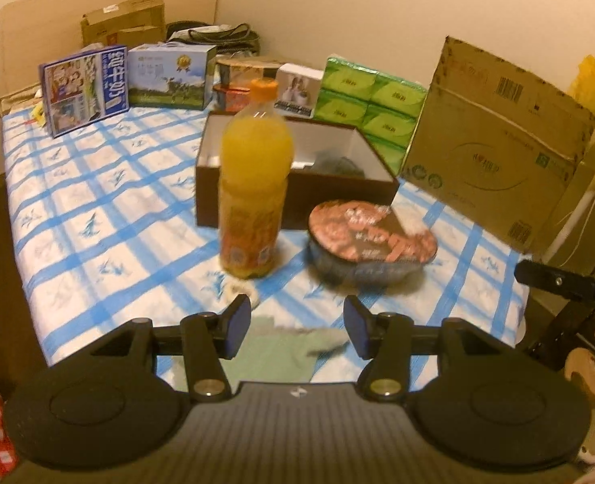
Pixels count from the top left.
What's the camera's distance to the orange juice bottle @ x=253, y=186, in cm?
The depth is 33.6 cm.
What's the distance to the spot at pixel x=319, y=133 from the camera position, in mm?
Around 665 mm.
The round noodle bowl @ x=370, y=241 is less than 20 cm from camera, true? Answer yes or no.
no
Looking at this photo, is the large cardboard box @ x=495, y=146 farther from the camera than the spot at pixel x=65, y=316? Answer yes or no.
yes
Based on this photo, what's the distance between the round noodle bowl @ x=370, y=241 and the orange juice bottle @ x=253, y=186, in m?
That's roughly 0.185 m.
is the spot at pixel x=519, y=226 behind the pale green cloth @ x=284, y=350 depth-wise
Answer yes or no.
yes
